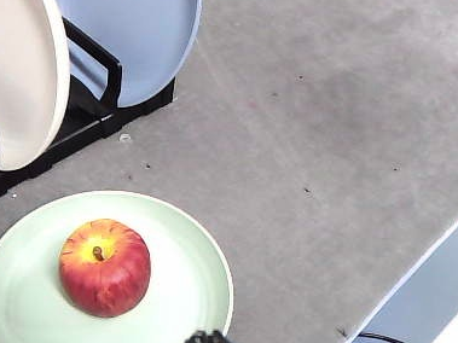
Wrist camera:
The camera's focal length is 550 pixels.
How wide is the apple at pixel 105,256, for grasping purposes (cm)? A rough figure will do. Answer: 7 cm
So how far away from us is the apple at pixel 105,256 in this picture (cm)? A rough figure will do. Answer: 42 cm
